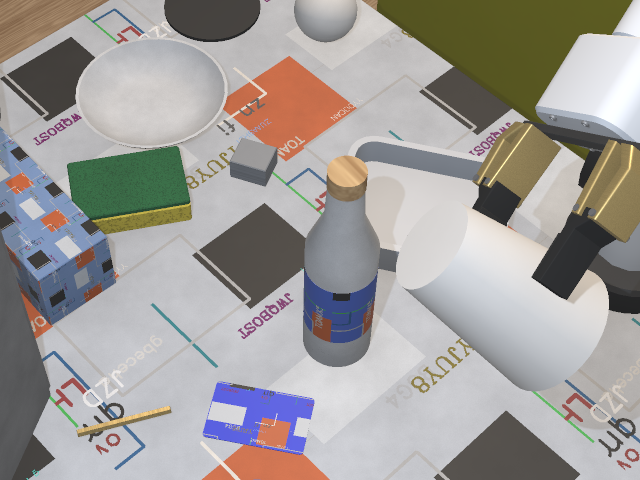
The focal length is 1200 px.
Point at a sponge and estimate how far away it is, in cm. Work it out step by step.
Position in the image: (131, 189)
Endpoints: (73, 200), (186, 182)
Size in pixels = √((186 − 73)² + (200 − 182)²) = 114 px
True size ≈ 10.6 cm
Distance from the camera = focal length × true size / size in pixels = 1200 × 10.6 / 114 = 111.6 cm
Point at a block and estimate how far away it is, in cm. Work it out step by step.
Position in the image: (253, 162)
Endpoints: (233, 156), (274, 168)
Size in pixels = √((274 − 233)² + (168 − 156)²) = 43 px
True size ≈ 4.1 cm
Distance from the camera = focal length × true size / size in pixels = 1200 × 4.1 / 43 = 114.4 cm
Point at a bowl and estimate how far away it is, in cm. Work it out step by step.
Position in the image: (151, 92)
Endpoints: (76, 93), (227, 93)
Size in pixels = 227 − 76 = 151 px
True size ≈ 15.0 cm
Distance from the camera = focal length × true size / size in pixels = 1200 × 15.0 / 151 = 119.2 cm
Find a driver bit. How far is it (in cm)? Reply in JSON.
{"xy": [123, 421], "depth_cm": 100.4}
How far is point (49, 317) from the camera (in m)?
1.05
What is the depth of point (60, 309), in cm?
105.8
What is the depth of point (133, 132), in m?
1.20
